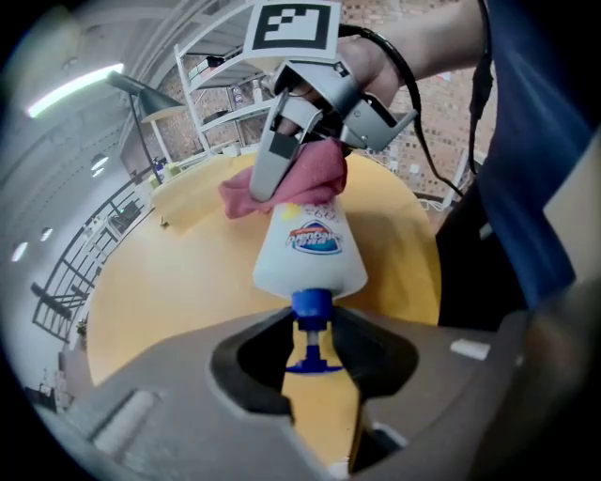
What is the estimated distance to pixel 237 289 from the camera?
15.0cm

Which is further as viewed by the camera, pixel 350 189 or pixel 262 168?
pixel 350 189

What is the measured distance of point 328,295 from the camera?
0.097 meters

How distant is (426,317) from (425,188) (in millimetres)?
1855

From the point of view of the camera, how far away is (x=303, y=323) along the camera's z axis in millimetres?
91

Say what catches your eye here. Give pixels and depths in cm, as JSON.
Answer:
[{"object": "cloth", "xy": [300, 179], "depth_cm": 12.5}]

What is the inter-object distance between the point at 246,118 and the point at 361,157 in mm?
1755

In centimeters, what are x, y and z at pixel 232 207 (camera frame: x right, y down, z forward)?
(-8.2, -3.5, 14.5)

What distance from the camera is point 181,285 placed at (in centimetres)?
15.8

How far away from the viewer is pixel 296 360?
0.369 ft

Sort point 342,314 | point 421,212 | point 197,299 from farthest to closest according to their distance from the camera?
1. point 421,212
2. point 197,299
3. point 342,314

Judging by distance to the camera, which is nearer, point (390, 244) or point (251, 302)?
point (251, 302)

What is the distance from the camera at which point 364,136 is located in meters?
0.103

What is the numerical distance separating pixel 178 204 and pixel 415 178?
6.263 feet

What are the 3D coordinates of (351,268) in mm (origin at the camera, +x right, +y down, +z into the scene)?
(33, 22, 99)

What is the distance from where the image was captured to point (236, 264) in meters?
0.174

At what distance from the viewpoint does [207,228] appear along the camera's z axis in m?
0.237

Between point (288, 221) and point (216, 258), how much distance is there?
14.2cm
